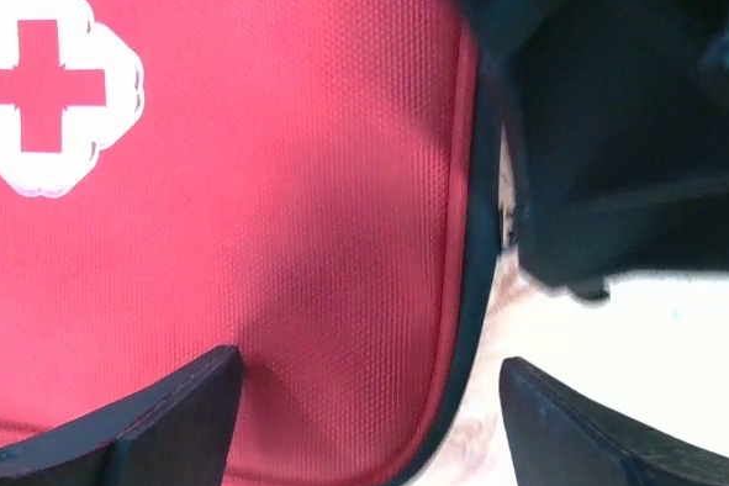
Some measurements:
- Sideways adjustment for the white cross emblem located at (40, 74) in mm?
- Something like 94 mm left.
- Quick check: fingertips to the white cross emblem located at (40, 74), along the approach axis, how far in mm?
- I'd say 61 mm.
